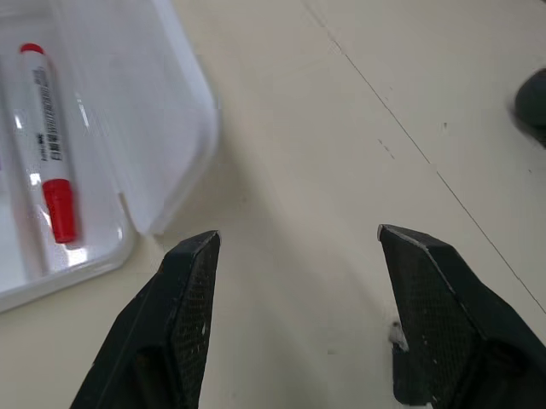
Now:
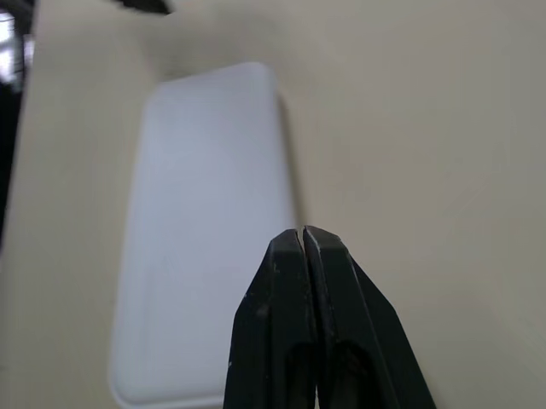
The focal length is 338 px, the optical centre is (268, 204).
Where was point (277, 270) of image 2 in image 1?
on the gripper
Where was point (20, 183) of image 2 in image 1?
out of view
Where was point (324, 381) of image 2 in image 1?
on the gripper
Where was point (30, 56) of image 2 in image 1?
out of view
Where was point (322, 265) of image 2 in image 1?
on the gripper
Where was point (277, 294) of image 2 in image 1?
on the gripper
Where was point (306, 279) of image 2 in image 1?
on the gripper
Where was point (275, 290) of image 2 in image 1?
on the gripper
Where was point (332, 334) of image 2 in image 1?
on the gripper
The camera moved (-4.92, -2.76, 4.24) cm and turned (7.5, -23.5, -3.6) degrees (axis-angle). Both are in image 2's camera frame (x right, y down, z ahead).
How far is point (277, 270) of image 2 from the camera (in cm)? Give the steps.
Same point in image 1: it moves with the camera, so can't triangulate
Depth by eye: about 7.0 cm
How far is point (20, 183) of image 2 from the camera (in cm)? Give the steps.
Same point in image 1: out of view, so can't triangulate
Depth by eye: about 25.2 cm
